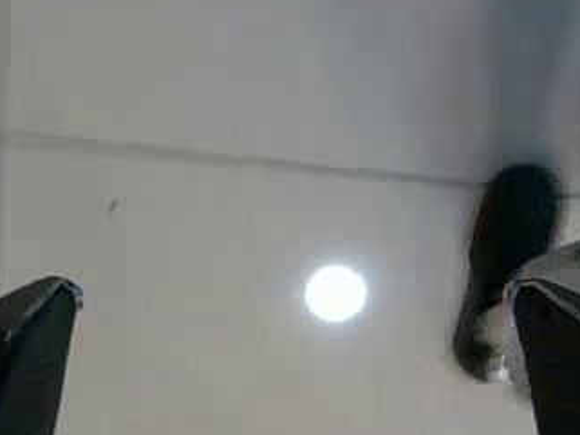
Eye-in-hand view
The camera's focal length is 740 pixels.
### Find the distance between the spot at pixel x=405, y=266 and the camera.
57.6 cm.

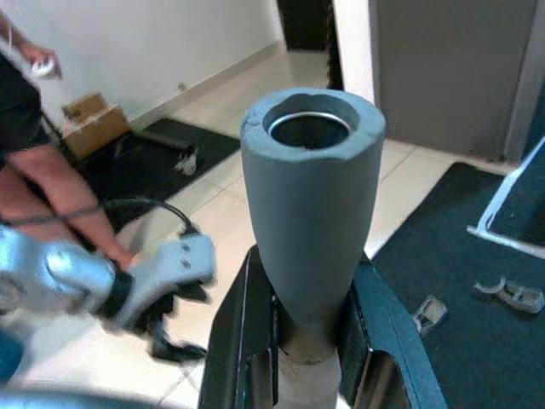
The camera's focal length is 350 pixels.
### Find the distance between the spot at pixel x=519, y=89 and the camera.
102.8 cm.

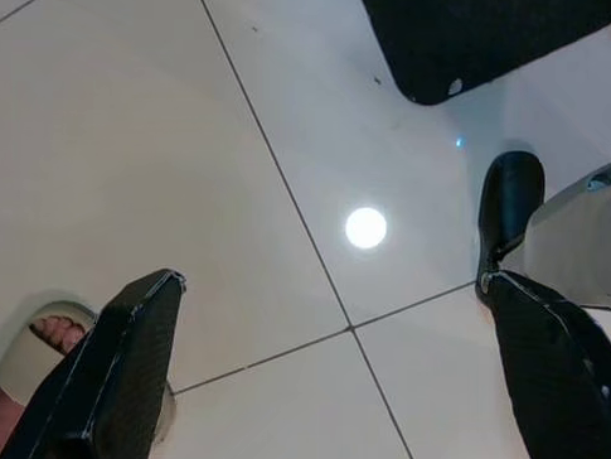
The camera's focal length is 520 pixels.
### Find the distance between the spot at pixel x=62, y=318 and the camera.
70.1 cm.

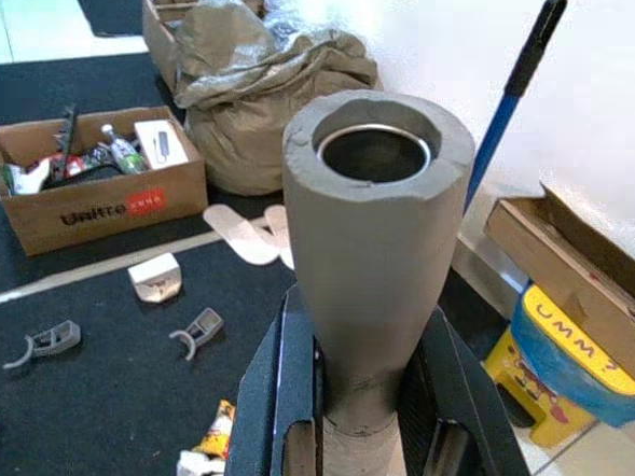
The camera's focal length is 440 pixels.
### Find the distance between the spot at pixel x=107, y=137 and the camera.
121.7 cm.

